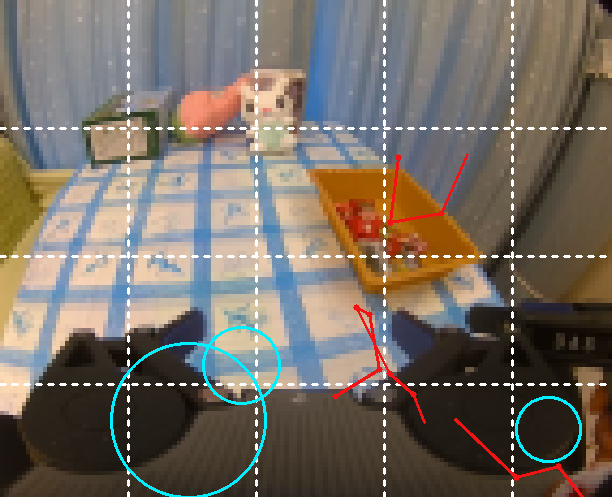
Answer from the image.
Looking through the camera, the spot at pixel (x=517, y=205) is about one hundred five centimetres away.
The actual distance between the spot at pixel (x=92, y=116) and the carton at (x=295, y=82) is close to fifty-two centimetres.
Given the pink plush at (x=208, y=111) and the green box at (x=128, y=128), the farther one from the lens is the pink plush.
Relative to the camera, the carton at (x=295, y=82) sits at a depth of sixty-three centimetres.
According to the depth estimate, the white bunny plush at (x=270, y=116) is sixty-two centimetres from the camera.
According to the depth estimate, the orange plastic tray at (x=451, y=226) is forty-four centimetres from the camera.
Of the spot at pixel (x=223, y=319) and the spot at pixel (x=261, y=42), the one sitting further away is the spot at pixel (x=261, y=42).
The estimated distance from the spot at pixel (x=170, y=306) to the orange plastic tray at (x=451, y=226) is forty-five centimetres.
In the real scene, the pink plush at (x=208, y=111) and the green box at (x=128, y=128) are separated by twenty-one centimetres, point to point.
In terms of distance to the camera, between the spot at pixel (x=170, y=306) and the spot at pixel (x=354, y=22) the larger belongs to the spot at pixel (x=354, y=22).
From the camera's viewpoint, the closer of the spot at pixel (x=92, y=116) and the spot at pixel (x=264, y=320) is the spot at pixel (x=264, y=320).
